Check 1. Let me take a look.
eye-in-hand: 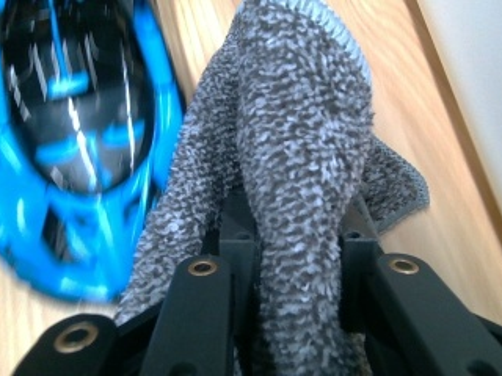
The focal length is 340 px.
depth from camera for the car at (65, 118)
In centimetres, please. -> 10.7
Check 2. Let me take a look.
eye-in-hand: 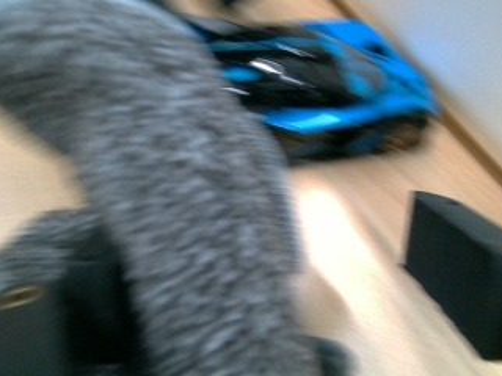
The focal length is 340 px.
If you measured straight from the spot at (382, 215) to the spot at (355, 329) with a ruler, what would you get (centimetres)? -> 4.8
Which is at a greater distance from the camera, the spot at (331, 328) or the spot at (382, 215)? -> spot at (382, 215)
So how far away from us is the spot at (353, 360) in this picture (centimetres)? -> 10.7
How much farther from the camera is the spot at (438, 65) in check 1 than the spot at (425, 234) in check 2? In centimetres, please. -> 6.9
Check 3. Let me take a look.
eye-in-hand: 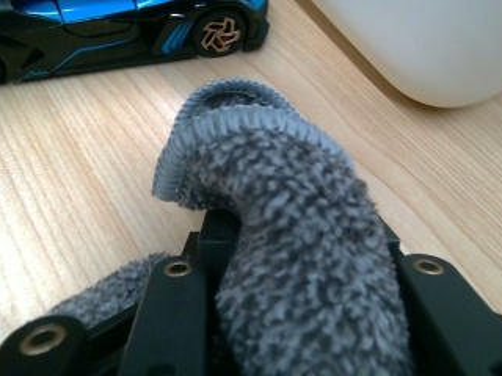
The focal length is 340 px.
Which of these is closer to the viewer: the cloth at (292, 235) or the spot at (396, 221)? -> cloth at (292, 235)
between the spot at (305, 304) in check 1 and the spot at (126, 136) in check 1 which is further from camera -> spot at (126, 136) in check 1
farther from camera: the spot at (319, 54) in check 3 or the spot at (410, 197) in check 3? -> spot at (319, 54) in check 3
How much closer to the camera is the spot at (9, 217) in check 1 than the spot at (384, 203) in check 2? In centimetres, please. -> 4.2
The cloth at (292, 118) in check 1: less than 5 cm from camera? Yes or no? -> No.
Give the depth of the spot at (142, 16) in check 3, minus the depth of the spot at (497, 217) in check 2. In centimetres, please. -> -3.1
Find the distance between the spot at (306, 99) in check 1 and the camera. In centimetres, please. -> 7.6
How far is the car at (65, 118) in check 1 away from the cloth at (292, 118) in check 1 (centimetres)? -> 7.5
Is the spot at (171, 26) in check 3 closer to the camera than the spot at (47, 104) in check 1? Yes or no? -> No.
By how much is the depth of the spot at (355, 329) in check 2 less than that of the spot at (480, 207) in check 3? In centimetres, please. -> 2.7
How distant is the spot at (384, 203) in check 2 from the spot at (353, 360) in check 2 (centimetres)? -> 6.4
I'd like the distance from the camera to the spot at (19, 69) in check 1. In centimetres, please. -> 11.0
